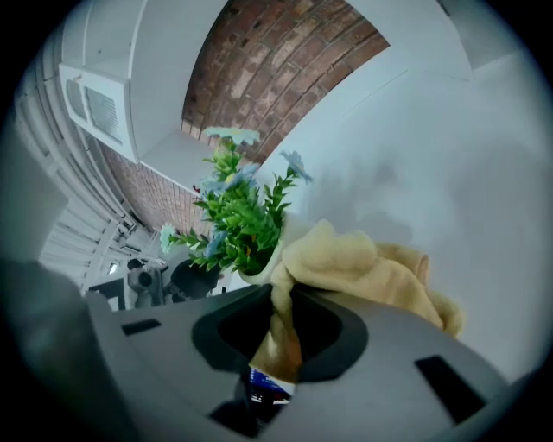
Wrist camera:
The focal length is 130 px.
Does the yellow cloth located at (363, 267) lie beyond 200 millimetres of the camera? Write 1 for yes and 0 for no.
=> 0
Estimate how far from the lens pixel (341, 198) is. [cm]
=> Estimated at 18.9 centimetres.
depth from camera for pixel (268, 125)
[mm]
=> 464 millimetres.
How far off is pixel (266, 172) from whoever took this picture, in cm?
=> Around 57.6 centimetres.
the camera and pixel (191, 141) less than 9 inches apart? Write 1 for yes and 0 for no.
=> 0
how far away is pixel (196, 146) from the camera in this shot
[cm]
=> It's roughly 46.7 centimetres from the lens.
